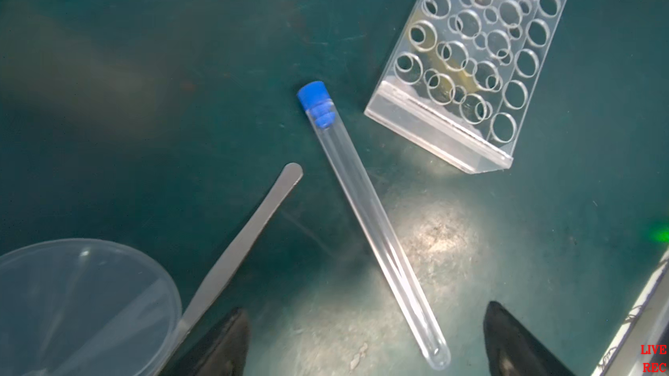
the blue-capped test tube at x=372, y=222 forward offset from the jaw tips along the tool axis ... 2.2 inches
